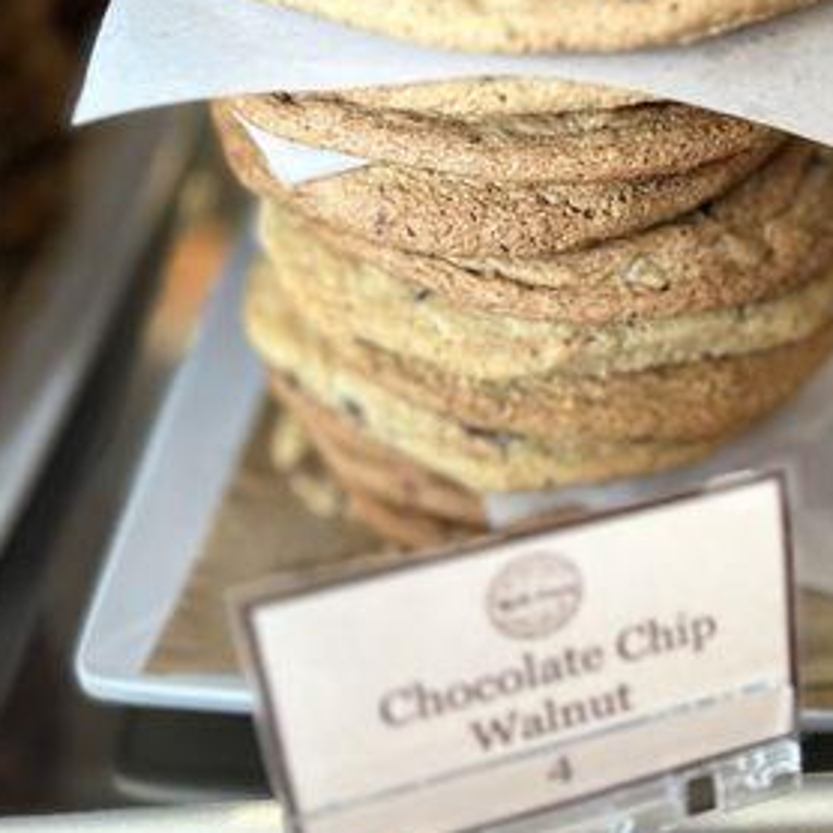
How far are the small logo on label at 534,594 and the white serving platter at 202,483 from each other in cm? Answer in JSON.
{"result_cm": 13.8}

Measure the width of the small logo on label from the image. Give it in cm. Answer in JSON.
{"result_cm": 1.4}

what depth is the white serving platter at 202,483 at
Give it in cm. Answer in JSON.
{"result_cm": 44.3}

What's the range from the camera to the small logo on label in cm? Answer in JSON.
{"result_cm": 32.3}

